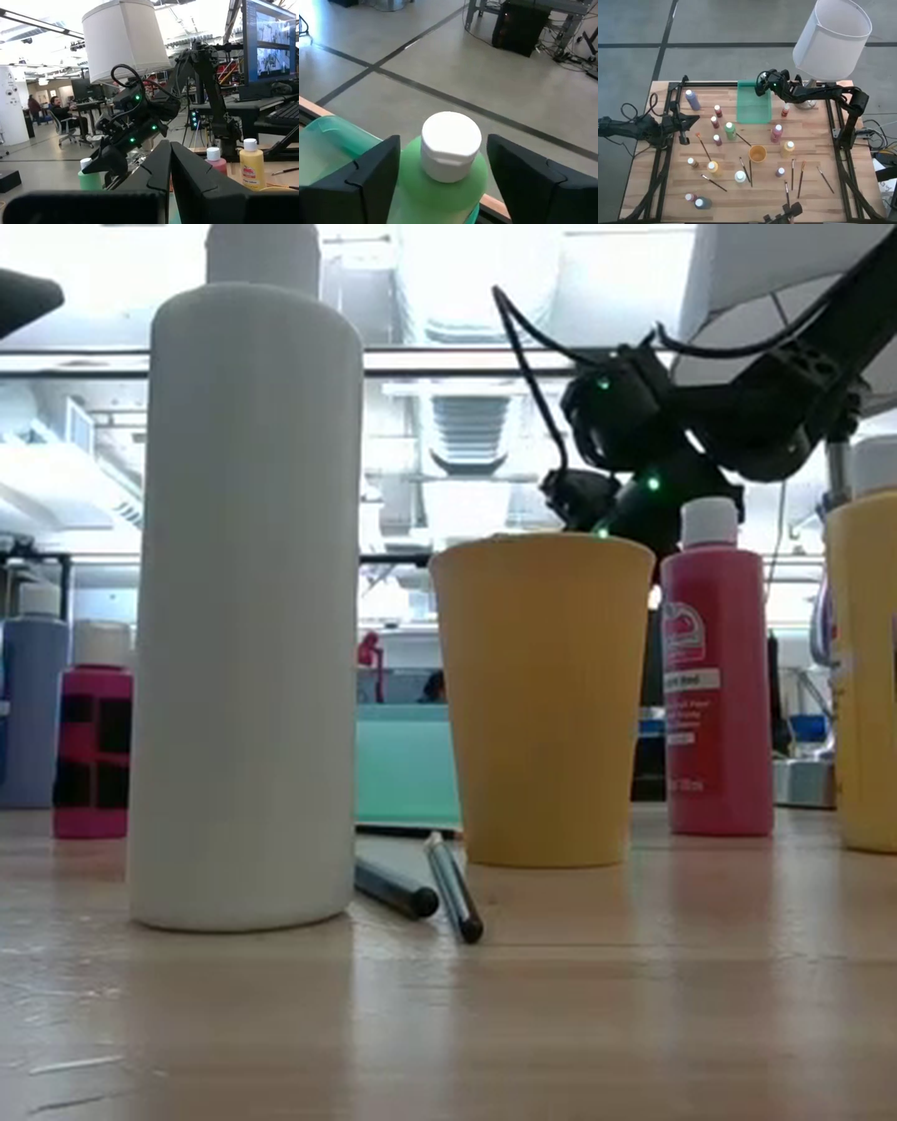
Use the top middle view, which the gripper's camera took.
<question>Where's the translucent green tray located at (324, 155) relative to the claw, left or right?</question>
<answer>That's left.</answer>
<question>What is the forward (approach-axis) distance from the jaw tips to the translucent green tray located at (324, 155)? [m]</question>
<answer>Around 0.11 m to go.</answer>
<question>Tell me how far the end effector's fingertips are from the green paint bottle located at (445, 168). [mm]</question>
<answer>21 mm.</answer>
